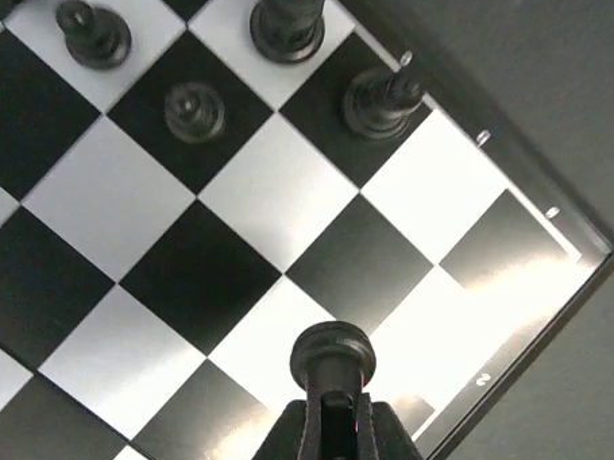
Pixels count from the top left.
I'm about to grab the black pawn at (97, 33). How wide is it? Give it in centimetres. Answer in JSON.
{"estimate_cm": 1.4}
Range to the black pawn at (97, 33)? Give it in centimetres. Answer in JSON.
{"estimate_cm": 12.2}
